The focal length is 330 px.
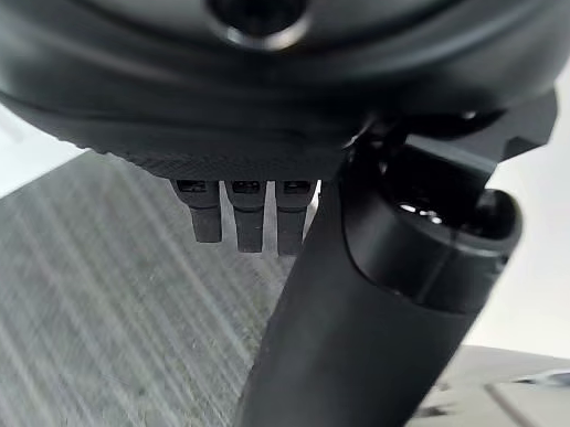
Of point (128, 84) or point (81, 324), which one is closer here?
point (128, 84)

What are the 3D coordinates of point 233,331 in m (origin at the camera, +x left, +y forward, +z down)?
(0.083, 0.536, 0.191)

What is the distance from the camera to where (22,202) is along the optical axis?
21.88 inches

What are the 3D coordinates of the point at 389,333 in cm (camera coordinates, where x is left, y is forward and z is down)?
(-2.1, 6.7, 2.4)

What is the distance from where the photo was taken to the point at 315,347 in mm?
77

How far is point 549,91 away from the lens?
0.060m

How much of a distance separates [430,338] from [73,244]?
0.605 meters

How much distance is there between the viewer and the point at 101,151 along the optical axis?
0.070 metres

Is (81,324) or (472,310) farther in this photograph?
(81,324)

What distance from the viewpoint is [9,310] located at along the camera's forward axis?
0.504 metres

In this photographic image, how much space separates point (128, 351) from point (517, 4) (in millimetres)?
581

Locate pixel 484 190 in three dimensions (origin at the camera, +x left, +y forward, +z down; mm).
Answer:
(-37, 62, -4)

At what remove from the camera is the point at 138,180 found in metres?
0.595

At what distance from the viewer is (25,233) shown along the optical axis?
0.540 meters

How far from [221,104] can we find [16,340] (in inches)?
24.45

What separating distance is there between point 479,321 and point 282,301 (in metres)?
0.378

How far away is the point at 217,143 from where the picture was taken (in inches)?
2.58

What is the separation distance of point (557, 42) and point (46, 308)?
0.634 m

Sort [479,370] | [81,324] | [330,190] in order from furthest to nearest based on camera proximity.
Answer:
[81,324]
[479,370]
[330,190]

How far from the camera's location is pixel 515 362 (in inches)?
6.11

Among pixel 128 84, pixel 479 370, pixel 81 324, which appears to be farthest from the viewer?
pixel 81 324

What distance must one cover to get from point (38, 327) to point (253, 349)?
0.325 m

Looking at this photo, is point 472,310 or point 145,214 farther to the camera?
point 145,214
